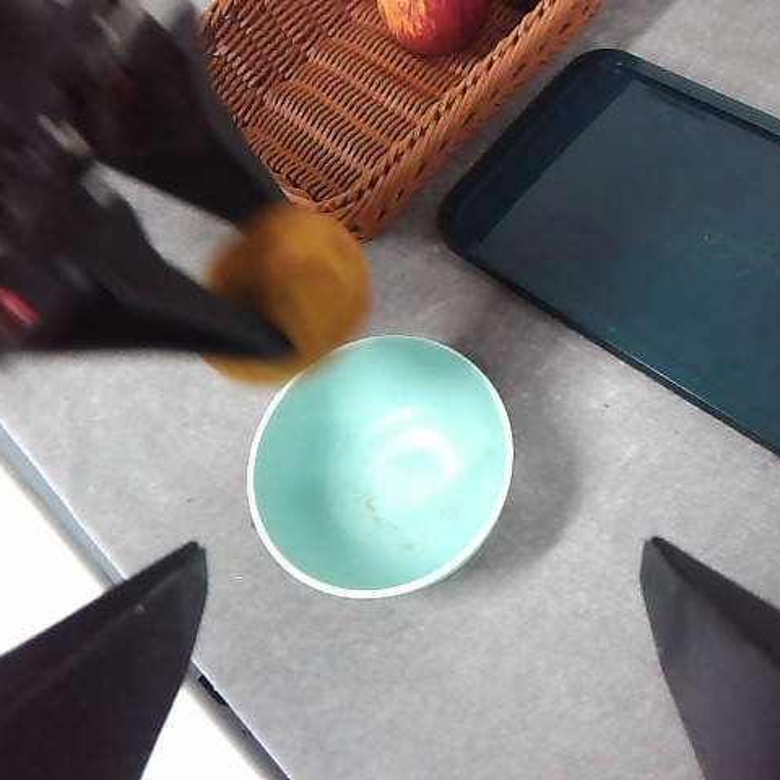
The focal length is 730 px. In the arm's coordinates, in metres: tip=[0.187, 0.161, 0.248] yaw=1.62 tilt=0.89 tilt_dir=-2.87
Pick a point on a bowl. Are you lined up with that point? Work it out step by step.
Bowl: at (381, 465)
Where the gripper would land if it went straight down: (555, 697)
Error right in the image ≈ -0.081 m
Error up in the image ≈ 0.110 m
Image right, in the arm's axes = (cos(yaw), sin(yaw)) = (cos(1.62), sin(1.62)) = (-0.049, 0.999)
Image up, in the arm's axes = (-sin(yaw), cos(yaw)) = (-0.999, -0.049)
Move = error right × image right + error up × image up = -0.081 × (-0.049, 0.999) + 0.110 × (-0.999, -0.049) = (-0.106, -0.086) m
Goal = tip + move = (0.187, 0.161) + (-0.106, -0.086) = (0.081, 0.075) m
Length of the move = √((-0.106)² + (-0.086)²) = 0.136 m
Lined up (within 0.02 m)? 0.136 ≥ 0.02, so no
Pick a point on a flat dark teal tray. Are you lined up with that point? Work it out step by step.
Flat dark teal tray: at (704, 242)
Where the gripper would land if it went straight down: (555, 697)
Error right in the image ≈ 0.094 m
Error up in the image ≈ 0.219 m
Image right, in the arm's axes = (cos(yaw), sin(yaw)) = (cos(1.62), sin(1.62)) = (-0.049, 0.999)
Image up, in the arm's axes = (-sin(yaw), cos(yaw)) = (-0.999, -0.049)
Move = error right × image right + error up × image up = 0.094 × (-0.049, 0.999) + 0.219 × (-0.999, -0.049) = (-0.223, 0.083) m
Goal = tip + move = (0.187, 0.161) + (-0.223, 0.083) = (-0.036, 0.244) m
Length of the move = √((-0.223)² + 0.083²) = 0.238 m
Lined up (within 0.02 m)? 0.238 ≥ 0.02, so no
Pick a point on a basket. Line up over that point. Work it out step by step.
Basket: at (356, 108)
Where the gripper would land if it went straight down: (555, 697)
Error right in the image ≈ -0.099 m
Error up in the image ≈ 0.347 m
Image right, in the arm's axes = (cos(yaw), sin(yaw)) = (cos(1.62), sin(1.62)) = (-0.049, 0.999)
Image up, in the arm's axes = (-sin(yaw), cos(yaw)) = (-0.999, -0.049)
Move = error right × image right + error up × image up = -0.099 × (-0.049, 0.999) + 0.347 × (-0.999, -0.049) = (-0.342, -0.116) m
Goal = tip + move = (0.187, 0.161) + (-0.342, -0.116) = (-0.155, 0.045) m
Length of the move = √((-0.342)² + (-0.116)²) = 0.361 m
Lined up before the move (within 0.02 m)? 0.361 ≥ 0.02, so no
